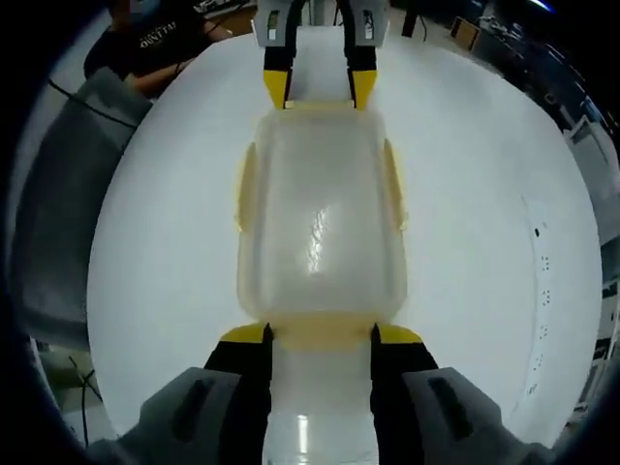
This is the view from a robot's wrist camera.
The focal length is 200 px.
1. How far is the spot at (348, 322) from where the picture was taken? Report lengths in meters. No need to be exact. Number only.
0.12
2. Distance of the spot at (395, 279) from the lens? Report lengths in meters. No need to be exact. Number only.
0.13
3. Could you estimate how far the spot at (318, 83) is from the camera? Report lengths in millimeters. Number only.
204
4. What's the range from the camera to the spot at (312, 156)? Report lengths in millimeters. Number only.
160
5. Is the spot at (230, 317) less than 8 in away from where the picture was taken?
Yes.
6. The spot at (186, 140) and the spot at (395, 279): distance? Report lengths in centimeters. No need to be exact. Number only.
26
